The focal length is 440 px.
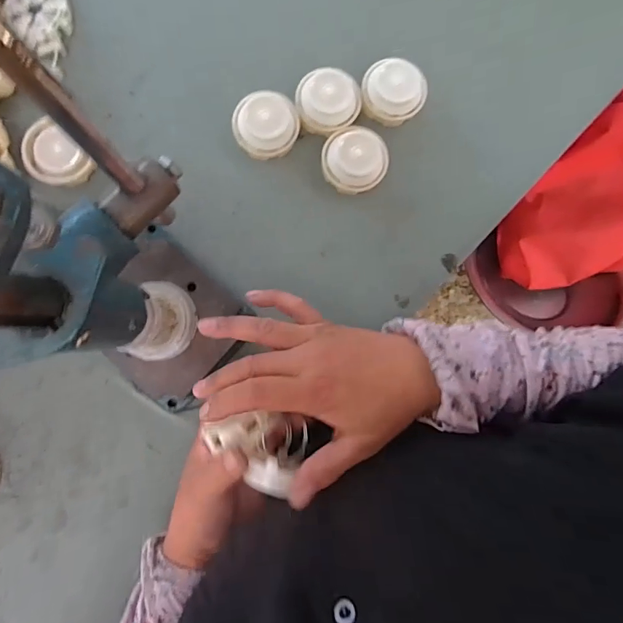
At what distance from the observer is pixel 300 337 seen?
331 millimetres

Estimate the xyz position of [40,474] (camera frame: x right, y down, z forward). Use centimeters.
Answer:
(-23.8, 14.2, 38.9)

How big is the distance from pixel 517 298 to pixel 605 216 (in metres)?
0.20

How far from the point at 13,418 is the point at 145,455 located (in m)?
0.12

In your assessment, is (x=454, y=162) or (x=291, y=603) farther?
(x=454, y=162)

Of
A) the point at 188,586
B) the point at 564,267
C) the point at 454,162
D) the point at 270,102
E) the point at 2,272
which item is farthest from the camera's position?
the point at 564,267

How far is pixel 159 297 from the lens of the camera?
0.35m

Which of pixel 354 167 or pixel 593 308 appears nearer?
pixel 354 167

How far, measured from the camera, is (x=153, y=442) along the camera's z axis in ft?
1.31

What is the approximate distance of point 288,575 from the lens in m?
0.27

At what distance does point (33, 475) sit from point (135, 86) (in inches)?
14.94

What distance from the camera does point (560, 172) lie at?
70.2cm

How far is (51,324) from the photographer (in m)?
0.18

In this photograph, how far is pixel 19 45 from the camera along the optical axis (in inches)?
5.33

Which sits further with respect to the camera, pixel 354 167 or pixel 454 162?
pixel 454 162

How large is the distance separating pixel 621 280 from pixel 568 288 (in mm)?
84

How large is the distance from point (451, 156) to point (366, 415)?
0.29 m

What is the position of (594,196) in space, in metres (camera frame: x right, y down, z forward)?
(0.445, -0.183, 0.694)

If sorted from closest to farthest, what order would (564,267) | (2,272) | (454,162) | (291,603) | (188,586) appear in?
1. (2,272)
2. (291,603)
3. (188,586)
4. (454,162)
5. (564,267)

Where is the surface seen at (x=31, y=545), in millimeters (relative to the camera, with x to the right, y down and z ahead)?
(-242, 200, 387)

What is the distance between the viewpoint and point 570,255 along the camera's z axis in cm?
76.7

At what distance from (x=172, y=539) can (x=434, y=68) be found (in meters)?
0.53

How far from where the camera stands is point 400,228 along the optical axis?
44.6cm
